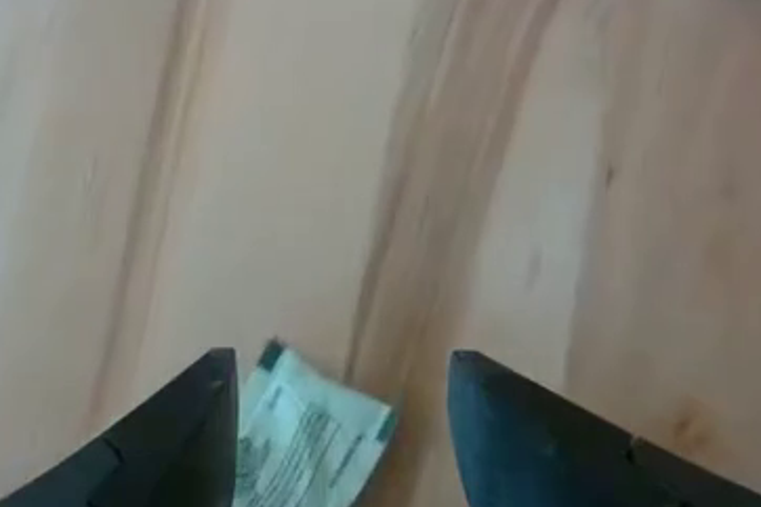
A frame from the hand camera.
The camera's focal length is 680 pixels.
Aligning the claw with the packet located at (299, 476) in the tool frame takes 0.3 inches to the left and 1.4 inches down.
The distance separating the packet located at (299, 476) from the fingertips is 1.6 inches.
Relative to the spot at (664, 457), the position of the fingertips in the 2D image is higher.
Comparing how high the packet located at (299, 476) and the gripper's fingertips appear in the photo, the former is lower.
